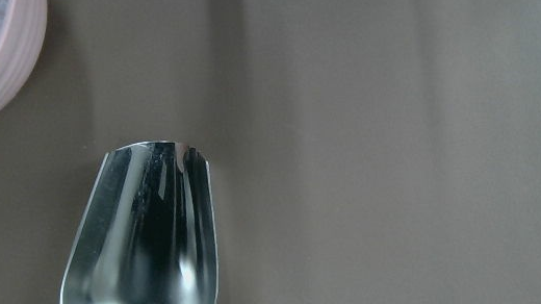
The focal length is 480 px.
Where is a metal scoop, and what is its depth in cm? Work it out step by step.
Location: (140, 279)
Edges: (65, 272), (216, 272)
Apparent size = 216 - 65 = 151 px
True size ≈ 9.3 cm
Depth = focal length * true size / apparent size = 480 * 9.3 / 151 = 29.6 cm
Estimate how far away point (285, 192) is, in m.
0.337
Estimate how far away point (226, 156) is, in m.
0.338
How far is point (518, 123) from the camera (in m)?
0.337
